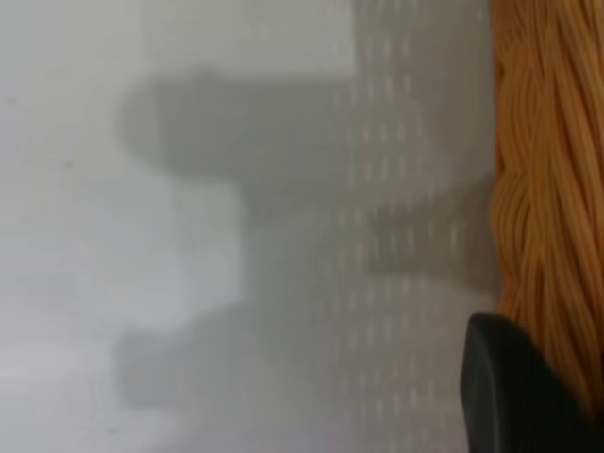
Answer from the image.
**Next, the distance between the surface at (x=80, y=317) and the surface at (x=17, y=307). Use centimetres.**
2.1 cm

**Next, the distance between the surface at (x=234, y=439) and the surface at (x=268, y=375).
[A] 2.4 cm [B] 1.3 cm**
[A] 2.4 cm

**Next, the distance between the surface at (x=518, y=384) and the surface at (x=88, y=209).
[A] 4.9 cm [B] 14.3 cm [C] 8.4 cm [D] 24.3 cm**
[B] 14.3 cm

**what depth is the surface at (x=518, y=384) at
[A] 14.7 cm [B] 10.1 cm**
[B] 10.1 cm

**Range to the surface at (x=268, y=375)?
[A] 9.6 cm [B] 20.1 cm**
[B] 20.1 cm

